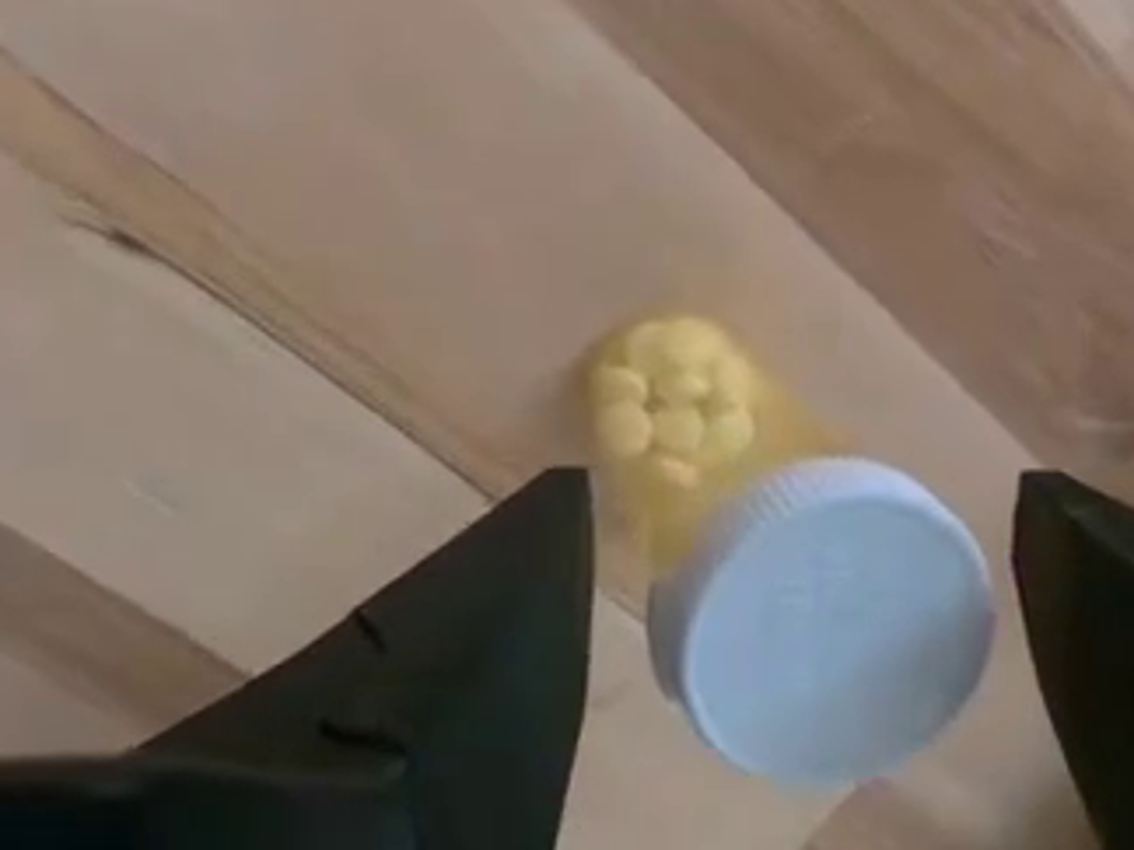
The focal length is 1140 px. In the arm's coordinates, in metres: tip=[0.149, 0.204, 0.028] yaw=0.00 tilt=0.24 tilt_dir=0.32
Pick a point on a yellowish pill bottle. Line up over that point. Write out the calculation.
Yellowish pill bottle: pixel (820, 599)
Where the gripper would land: (816, 511)
Error right in the picture: about -0.006 m
Error up in the picture: about 0.003 m
Picture right, in the arm's axes = (cos(yaw), sin(yaw)) = (cos(0.00), sin(0.00)) = (1.000, 0.000)
Picture up, in the arm's axes = (-sin(yaw), cos(yaw)) = (0.000, 1.000)
Move = error right * picture right + error up * picture up = -0.006 * (1.000, 0.000) + 0.003 * (0.000, 1.000) = (-0.006, 0.003) m
Goal = tip + move = (0.149, 0.204) + (-0.006, 0.003) = (0.143, 0.207) m
Length of the move = sqrt((-0.006)^2 + 0.003^2) = 0.007 m
Already lined up (within 0.02 m)? 0.007 < 0.02, so yes
